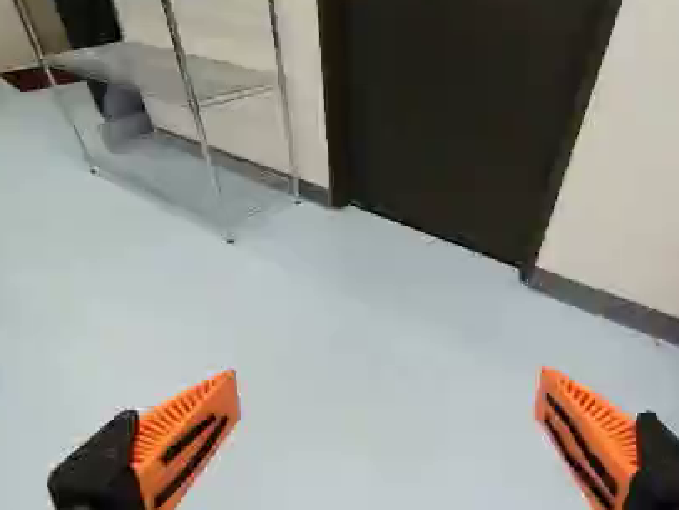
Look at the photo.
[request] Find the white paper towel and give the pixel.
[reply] There isn't a white paper towel in this view.
[request] Which object, the floor near (385, 472) or the spot at pixel (407, 325), has more distance to the camera?
[reply] The spot at pixel (407, 325).
